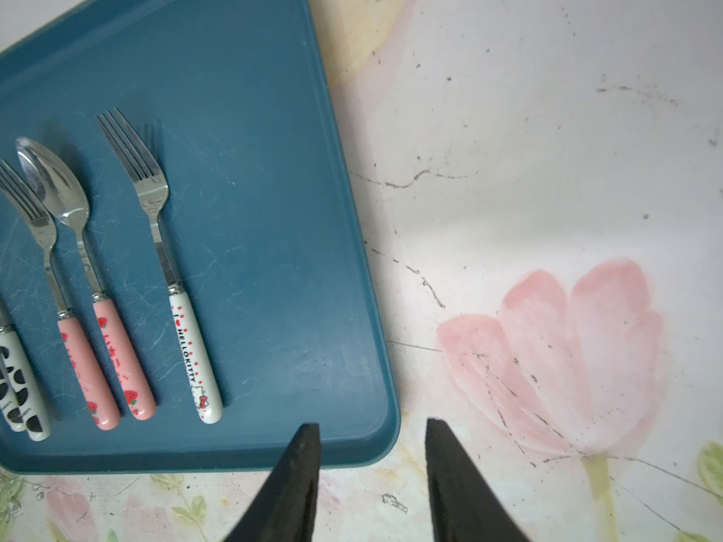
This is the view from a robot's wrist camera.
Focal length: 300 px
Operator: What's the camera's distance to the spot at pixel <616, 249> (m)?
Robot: The spot at pixel <616, 249> sits about 0.137 m away.
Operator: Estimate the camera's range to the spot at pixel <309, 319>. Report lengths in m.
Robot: I'd say 0.181 m.
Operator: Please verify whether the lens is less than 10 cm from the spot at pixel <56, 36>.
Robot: No.
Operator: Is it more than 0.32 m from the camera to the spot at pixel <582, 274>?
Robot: No.
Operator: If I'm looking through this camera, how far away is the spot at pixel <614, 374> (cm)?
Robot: About 14.8 cm from the camera.
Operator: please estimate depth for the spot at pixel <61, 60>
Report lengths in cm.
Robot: That's 18.8 cm.
